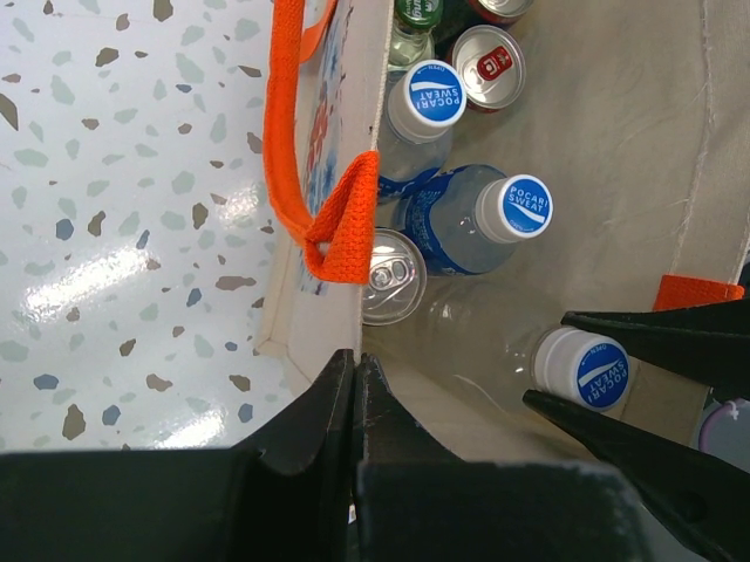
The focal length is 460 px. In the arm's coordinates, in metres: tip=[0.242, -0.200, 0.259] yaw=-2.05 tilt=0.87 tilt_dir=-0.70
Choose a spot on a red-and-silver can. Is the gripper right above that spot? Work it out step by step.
Red-and-silver can: pixel (485, 55)
Spot straight below the gripper: (294, 314)
Error right in the picture ~ 0.105 m
Error up in the picture ~ 0.168 m
Picture right, in the arm's axes = (cos(yaw), sin(yaw)) = (cos(-2.05), sin(-2.05)) = (-0.461, -0.887)
Picture up, in the arm's axes = (-sin(yaw), cos(yaw)) = (0.887, -0.461)
Move = error right * picture right + error up * picture up = 0.105 * (-0.461, -0.887) + 0.168 * (0.887, -0.461) = (0.101, -0.171) m
Target = tip + move = (0.242, -0.200) + (0.101, -0.171) = (0.343, -0.371) m
Length of the move = sqrt(0.101**2 + (-0.171)**2) = 0.199 m
Lined up (within 0.02 m)? 0.199 >= 0.02, so no
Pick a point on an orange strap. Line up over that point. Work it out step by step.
Orange strap: pixel (345, 221)
Spot straight below the gripper: (294, 314)
Error right in the picture ~ -0.006 m (measured parallel to the ground, though from here the point appears right of the landing spot)
Error up in the picture ~ 0.043 m
Picture right, in the arm's axes = (cos(yaw), sin(yaw)) = (cos(-2.05), sin(-2.05)) = (-0.461, -0.887)
Picture up, in the arm's axes = (-sin(yaw), cos(yaw)) = (0.887, -0.461)
Move = error right * picture right + error up * picture up = -0.006 * (-0.461, -0.887) + 0.043 * (0.887, -0.461) = (0.041, -0.015) m
Target = tip + move = (0.242, -0.200) + (0.041, -0.015) = (0.283, -0.215) m
Length of the move = sqrt(0.041**2 + (-0.015)**2) = 0.044 m
Lined up already (within 0.02 m)? 0.044 >= 0.02, so no
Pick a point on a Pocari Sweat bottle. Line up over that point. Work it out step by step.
Pocari Sweat bottle: pixel (425, 102)
Spot straight below the gripper: (294, 314)
Error right in the picture ~ 0.039 m
Error up in the picture ~ 0.103 m
Picture right, in the arm's axes = (cos(yaw), sin(yaw)) = (cos(-2.05), sin(-2.05)) = (-0.461, -0.887)
Picture up, in the arm's axes = (-sin(yaw), cos(yaw)) = (0.887, -0.461)
Move = error right * picture right + error up * picture up = 0.039 * (-0.461, -0.887) + 0.103 * (0.887, -0.461) = (0.073, -0.082) m
Target = tip + move = (0.242, -0.200) + (0.073, -0.082) = (0.315, -0.282) m
Length of the move = sqrt(0.073**2 + (-0.082)**2) = 0.110 m
Lined up already (within 0.02 m)? 0.110 >= 0.02, so no
